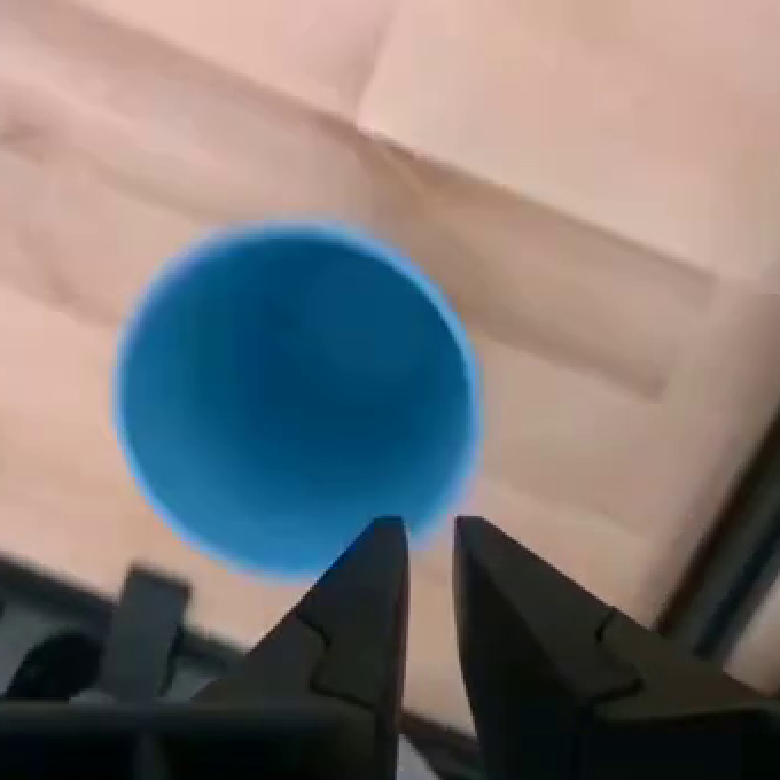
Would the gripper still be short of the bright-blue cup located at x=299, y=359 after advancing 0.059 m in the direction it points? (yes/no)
yes
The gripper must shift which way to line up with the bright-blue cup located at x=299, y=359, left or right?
left
